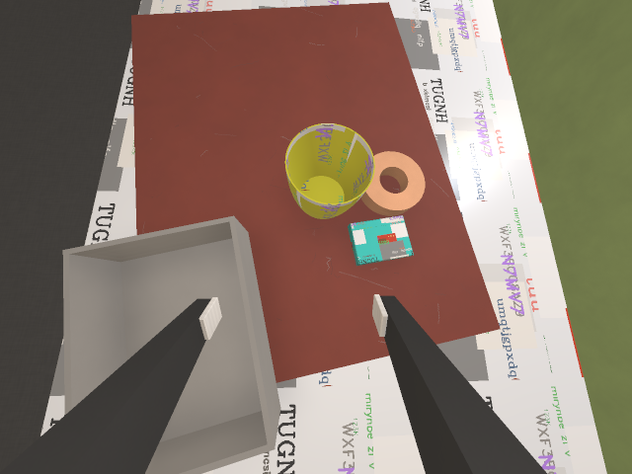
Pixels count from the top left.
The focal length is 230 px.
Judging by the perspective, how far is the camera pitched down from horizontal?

approx. 76°

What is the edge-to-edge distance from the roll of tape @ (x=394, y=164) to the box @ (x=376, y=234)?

approx. 0.4 centimeters

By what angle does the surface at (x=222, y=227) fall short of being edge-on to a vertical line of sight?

approx. 1°

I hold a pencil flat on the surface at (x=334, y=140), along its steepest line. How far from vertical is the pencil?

approx. 4°

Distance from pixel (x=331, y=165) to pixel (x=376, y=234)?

approx. 8.9 centimeters

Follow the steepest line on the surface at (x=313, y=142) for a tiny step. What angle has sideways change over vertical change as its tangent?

approx. 4°

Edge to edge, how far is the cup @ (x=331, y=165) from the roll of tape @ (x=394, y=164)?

approx. 1.2 centimeters

